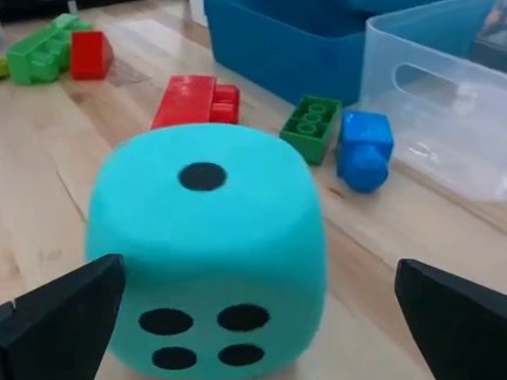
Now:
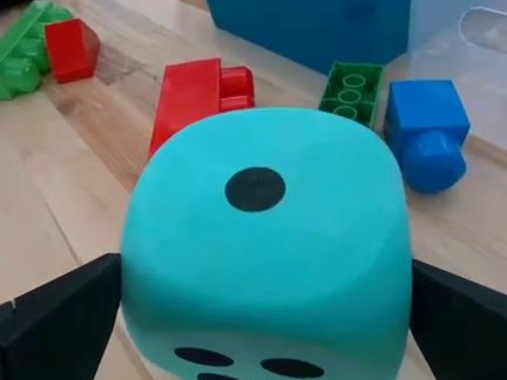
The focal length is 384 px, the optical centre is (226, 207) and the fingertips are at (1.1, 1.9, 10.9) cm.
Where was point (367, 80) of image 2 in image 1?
[327, 109]
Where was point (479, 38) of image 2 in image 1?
[407, 85]
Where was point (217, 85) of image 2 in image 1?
[211, 95]
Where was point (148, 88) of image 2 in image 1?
[151, 94]
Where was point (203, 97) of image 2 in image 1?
[198, 102]
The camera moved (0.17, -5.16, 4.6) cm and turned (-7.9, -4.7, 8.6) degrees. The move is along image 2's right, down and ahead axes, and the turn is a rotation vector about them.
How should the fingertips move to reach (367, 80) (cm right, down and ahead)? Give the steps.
Match in image 1: (327, 109)
Lens distortion: small
With the camera's turn undone = (327, 109) rotated by (7.9, 4.7, -8.6) degrees = (346, 29)
Shift in y = 29 − 80 = -51 px
Pixels from centre = 29 − 207 = -178 px
Depth = (focal length × move down − pixels from centre × move ahead) ÷ shift = (384 × (-5.16) − (-178) × 4.6) ÷ (-51) = (-1981.44 − (-818.8)) ÷ (-51) = -1162.64 ÷ (-51) = 22.8 cm
Right of the camera = (x − centre x) × depth ÷ focal length = (367 − 226) × 22.8 ÷ 384 = 8.4 cm
Down from the camera = (y − centre y) × depth ÷ focal length = (80 − 207) × 22.8 ÷ 384 = -7.5 cm
Offset = (right, down, depth) − fingertips = (8.4, -7.5, 22.8) − (1.1, 1.9, 10.9) = (7.3, -9.4, 11.9) cm
Between the fingers? no
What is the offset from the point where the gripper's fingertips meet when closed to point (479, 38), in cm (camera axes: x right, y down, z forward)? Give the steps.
Match in image 1: (407, 85)
Lens distortion: small
With the camera's turn undone = (407, 85) rotated by (7.9, 4.7, -8.6) degrees = (433, -15)
Shift in y = -15 − 38 = -53 px
Pixels from centre = -15 − 207 = -222 px
Depth = (focal length × move down − pixels from centre × move ahead) ÷ shift = (384 × (-5.16) − (-222) × 4.6) ÷ (-53) = (-1981.44 − (-1021.2)) ÷ (-53) = -960.24 ÷ (-53) = 18.1 cm
Right of the camera ≈ 12.1 cm
Down from the camera ≈ -8.1 cm
Offset = (right, down, depth) − fingertips = (12.1, -8.1, 18.1) − (1.1, 1.9, 10.9) = (11.0, -10.0, 7.2) cm
Between the fingers? no
